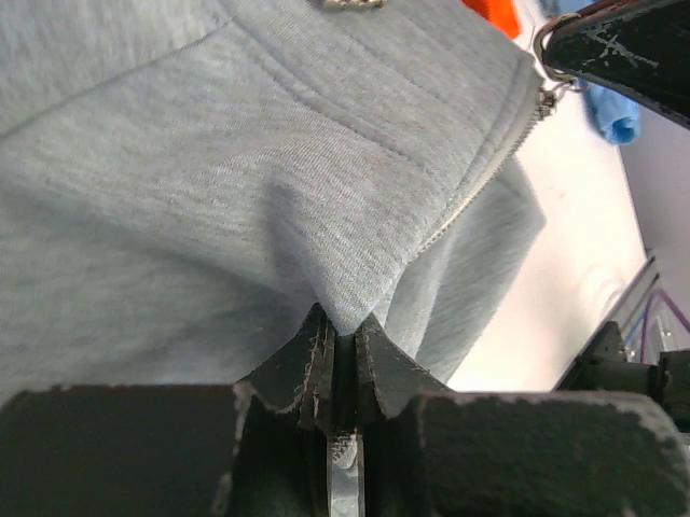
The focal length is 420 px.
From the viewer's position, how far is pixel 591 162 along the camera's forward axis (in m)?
0.532

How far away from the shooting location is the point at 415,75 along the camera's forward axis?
147 millimetres

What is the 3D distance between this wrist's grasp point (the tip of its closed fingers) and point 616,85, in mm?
128

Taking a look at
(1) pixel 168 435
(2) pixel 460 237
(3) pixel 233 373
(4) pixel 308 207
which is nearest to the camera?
(1) pixel 168 435

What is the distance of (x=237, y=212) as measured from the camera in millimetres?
118

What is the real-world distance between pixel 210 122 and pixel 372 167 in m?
0.051

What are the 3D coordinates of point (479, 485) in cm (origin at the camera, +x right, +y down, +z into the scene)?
(0.9, 1.6, 3.0)

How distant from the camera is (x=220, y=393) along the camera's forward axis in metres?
0.034

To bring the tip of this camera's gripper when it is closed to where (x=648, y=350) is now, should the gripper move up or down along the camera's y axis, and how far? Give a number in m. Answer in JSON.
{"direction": "down", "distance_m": 0.108}

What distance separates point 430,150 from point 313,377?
0.289 feet

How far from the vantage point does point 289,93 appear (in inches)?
5.29

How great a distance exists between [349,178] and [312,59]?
45 millimetres

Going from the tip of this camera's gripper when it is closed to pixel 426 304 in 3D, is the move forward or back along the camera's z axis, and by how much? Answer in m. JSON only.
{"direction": "forward", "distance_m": 0.032}

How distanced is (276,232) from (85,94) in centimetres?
6.9

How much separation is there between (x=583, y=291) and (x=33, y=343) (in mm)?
522

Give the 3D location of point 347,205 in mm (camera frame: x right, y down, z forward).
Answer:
(1, -17, 122)

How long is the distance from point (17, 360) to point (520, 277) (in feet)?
1.285

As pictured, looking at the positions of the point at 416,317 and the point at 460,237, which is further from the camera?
the point at 460,237

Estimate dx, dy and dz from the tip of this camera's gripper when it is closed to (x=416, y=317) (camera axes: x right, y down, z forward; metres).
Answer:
(0.030, 0.005, 0.028)

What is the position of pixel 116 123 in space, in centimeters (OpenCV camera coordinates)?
(-6.6, -4.1, 12.2)

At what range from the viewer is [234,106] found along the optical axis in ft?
0.424

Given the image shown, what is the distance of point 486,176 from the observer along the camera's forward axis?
147 mm

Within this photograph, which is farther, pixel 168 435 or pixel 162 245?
pixel 162 245

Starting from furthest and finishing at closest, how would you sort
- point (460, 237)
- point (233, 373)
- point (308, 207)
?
point (460, 237) > point (233, 373) > point (308, 207)

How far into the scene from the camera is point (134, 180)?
11.4cm

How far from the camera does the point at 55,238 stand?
0.384 ft

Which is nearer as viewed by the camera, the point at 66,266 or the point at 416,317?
the point at 66,266
